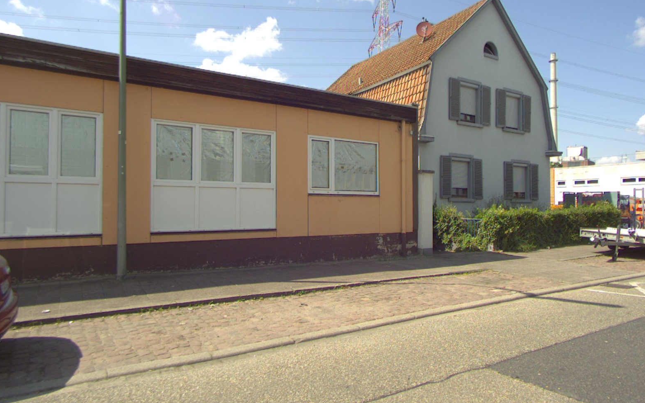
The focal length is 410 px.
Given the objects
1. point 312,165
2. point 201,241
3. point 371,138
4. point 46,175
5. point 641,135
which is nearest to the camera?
point 46,175

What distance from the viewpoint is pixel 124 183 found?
756 cm

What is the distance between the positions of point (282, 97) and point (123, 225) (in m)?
4.35

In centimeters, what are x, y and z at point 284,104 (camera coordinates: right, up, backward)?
(-90, 219, -946)

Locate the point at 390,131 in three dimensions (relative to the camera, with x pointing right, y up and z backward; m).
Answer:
(1.88, 1.87, -11.31)

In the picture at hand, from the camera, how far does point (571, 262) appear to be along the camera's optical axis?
414 inches

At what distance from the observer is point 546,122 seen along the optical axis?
20392 millimetres

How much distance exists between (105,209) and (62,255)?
1033 mm

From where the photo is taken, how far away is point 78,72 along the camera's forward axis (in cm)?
710

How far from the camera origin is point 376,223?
434 inches

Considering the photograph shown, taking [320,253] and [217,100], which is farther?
[320,253]

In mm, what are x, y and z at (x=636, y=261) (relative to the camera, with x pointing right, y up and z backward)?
(8416, -1537, -11315)

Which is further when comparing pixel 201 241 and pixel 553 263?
pixel 553 263

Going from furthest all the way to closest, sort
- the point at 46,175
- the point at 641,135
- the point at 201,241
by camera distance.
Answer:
the point at 641,135, the point at 201,241, the point at 46,175

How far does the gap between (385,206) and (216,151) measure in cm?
487

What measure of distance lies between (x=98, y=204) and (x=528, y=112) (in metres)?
19.4

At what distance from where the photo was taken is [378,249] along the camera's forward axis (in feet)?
36.3

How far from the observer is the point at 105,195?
24.2 feet

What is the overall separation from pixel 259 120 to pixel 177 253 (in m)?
3.30

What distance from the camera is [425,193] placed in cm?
1189

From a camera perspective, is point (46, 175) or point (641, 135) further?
point (641, 135)

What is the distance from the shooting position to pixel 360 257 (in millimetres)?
10190

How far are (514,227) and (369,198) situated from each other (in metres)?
6.33
